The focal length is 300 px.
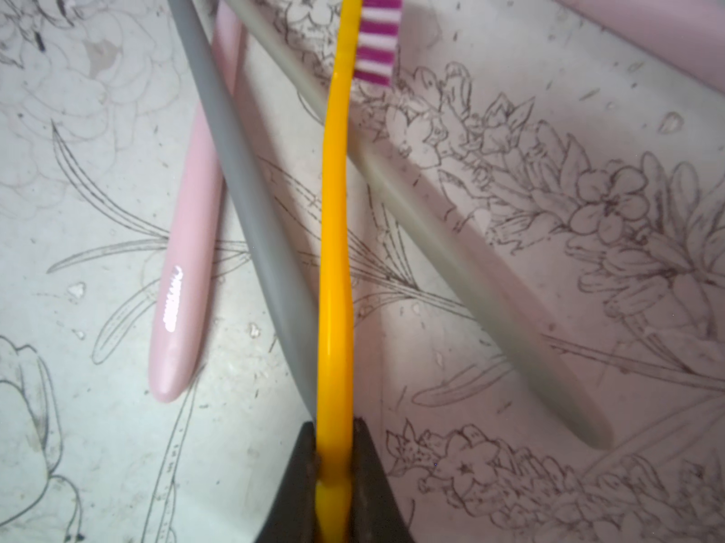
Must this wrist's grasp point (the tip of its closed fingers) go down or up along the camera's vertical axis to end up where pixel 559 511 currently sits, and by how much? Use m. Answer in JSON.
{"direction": "down", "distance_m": 0.019}

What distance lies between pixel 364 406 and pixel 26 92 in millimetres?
153

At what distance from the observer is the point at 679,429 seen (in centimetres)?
10.1

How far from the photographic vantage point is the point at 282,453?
0.324 feet

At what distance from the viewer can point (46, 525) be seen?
9.8cm

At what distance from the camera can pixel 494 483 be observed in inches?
3.94

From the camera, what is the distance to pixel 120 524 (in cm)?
9.9

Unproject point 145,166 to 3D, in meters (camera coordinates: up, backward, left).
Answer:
(0.033, -0.095, 0.073)

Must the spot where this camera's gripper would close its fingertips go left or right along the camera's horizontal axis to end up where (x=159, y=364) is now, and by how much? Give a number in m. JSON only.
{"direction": "left", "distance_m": 0.055}

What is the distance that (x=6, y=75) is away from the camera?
0.094 m

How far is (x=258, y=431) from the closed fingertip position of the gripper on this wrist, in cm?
2.6

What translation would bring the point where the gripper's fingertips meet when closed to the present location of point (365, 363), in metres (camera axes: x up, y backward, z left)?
(0.022, -0.003, -0.010)

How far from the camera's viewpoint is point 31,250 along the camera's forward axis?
0.095 meters

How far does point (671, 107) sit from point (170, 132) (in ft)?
0.503

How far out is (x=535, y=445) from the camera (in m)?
0.100

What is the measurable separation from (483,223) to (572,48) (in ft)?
0.179

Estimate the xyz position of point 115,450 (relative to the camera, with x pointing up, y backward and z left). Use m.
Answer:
(-0.058, -0.098, 0.085)

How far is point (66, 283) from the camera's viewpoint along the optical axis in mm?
96

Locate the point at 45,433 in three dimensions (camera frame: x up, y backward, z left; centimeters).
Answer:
(-5.3, -9.7, 11.2)

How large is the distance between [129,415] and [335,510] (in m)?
0.077

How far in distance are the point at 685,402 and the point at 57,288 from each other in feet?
0.664

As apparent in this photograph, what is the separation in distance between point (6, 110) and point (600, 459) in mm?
223
